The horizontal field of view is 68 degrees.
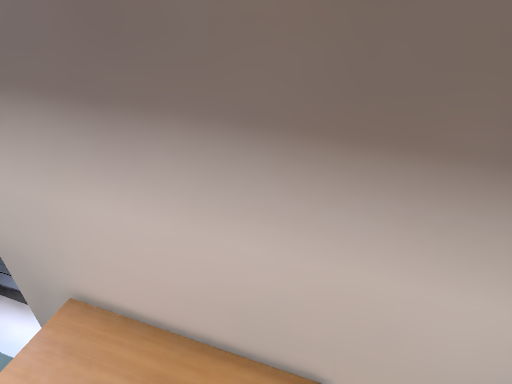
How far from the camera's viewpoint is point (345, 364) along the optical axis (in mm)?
448

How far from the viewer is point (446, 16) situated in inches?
8.69

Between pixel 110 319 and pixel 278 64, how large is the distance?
0.462m

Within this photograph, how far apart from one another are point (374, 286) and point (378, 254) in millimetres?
42

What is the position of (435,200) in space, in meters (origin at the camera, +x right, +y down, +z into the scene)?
(0.137, 0.007, 0.289)

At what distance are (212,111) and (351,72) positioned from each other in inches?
4.59

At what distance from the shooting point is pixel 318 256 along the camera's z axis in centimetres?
36.5

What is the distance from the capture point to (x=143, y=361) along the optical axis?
504 mm

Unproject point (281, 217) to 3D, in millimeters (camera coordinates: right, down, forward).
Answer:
(24, 24, 353)

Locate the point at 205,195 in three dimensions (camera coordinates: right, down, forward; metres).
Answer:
(-0.050, 0.003, 0.371)

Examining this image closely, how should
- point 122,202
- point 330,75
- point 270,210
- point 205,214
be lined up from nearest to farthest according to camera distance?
point 330,75, point 270,210, point 205,214, point 122,202

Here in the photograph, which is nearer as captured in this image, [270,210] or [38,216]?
[270,210]

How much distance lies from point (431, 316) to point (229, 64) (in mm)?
293

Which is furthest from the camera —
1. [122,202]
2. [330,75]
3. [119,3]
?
[122,202]

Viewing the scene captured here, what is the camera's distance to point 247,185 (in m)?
0.345

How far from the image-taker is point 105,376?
488 mm

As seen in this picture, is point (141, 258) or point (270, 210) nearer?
point (270, 210)

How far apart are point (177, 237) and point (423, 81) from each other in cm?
29.2

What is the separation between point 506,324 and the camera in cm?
33.2

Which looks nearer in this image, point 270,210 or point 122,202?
point 270,210

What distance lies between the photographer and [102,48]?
0.316 meters

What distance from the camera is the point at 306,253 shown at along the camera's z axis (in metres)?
0.368

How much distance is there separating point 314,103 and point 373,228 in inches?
4.76
